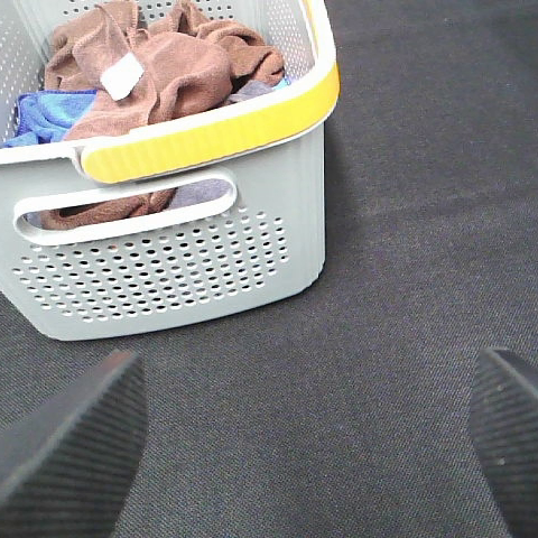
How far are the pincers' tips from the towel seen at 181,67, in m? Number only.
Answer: 0.432
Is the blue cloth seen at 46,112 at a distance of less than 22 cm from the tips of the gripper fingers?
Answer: no
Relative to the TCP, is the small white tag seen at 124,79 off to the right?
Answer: no
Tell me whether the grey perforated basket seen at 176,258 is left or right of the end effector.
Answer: left
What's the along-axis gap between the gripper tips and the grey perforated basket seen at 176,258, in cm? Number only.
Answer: 23.2
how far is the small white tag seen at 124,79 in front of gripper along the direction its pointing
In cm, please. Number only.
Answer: 35.9
